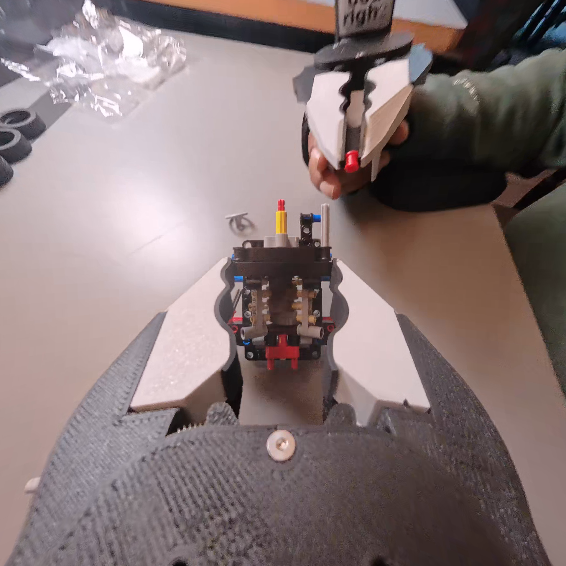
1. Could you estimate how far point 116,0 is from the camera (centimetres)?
~44.8cm
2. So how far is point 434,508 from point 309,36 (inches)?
~25.6in
